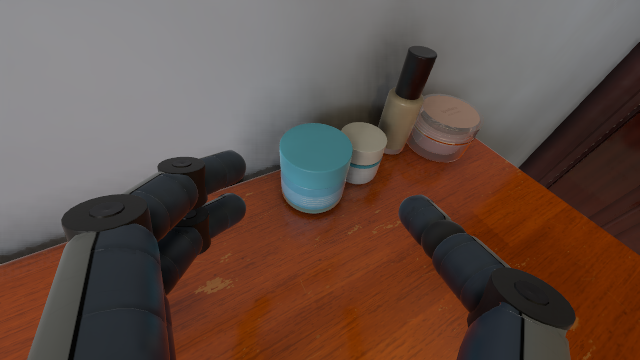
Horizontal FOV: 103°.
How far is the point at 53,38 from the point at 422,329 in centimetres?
27.6

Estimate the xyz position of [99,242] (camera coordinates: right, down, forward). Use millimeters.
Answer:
(-48, 14, 56)

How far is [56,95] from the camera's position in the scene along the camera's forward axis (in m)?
0.15

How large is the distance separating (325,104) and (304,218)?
115 mm

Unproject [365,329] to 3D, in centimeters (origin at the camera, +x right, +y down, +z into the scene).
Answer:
(3.1, 10.2, 17.5)

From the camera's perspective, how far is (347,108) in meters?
0.28

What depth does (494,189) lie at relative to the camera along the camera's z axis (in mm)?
272

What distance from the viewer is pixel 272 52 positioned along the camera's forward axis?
0.19m

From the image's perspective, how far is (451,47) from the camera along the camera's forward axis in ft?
0.97

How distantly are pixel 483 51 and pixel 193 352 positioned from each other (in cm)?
43.6

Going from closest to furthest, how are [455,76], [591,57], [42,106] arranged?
[42,106]
[455,76]
[591,57]

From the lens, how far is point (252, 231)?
21.6 cm

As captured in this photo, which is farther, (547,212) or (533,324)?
(547,212)

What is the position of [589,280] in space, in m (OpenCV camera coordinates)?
(0.223, 0.083, 0.212)

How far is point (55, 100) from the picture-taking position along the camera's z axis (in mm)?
148

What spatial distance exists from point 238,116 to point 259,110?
0.061 ft

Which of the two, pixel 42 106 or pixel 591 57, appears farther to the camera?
pixel 591 57

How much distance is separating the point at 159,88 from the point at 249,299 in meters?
0.16

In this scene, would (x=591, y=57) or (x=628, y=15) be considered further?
(x=591, y=57)

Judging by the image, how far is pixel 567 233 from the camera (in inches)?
9.53

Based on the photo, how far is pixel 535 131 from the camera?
750 millimetres

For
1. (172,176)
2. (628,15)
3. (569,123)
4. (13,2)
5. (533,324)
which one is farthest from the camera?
(569,123)

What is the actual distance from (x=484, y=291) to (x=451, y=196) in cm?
20.1
